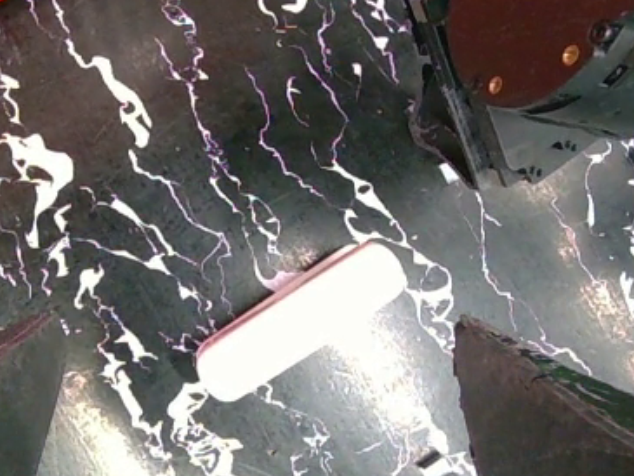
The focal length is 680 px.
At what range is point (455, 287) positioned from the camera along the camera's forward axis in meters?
0.37

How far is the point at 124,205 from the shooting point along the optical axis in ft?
1.11

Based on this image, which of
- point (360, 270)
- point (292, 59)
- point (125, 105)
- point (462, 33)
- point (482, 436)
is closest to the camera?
point (482, 436)

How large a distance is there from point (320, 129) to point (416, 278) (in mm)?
95

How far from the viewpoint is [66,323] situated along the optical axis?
327mm

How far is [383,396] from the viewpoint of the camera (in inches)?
14.14

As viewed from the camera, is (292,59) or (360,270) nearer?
(360,270)

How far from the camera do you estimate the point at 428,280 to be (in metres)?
0.37

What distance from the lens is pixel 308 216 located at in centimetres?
36.0

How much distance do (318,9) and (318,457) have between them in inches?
9.41

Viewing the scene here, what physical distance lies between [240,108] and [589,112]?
222 millimetres

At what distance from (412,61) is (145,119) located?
0.492ft

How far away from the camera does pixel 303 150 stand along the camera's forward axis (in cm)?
36.2

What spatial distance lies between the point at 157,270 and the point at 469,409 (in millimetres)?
229

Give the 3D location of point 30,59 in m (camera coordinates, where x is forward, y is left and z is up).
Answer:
(0.335, 0.146, 0.091)

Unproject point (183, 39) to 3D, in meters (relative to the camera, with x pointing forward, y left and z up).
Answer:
(0.354, 0.071, 0.105)

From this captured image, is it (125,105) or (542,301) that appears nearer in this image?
(125,105)

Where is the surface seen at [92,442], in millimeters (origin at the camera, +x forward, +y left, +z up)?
(325, 111, -101)

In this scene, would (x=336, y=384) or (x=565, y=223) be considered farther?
(x=565, y=223)

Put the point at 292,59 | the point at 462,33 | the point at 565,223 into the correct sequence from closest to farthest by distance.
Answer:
the point at 462,33
the point at 292,59
the point at 565,223

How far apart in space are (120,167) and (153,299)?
70 mm

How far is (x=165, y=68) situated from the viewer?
1.149ft

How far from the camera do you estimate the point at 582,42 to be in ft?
0.47
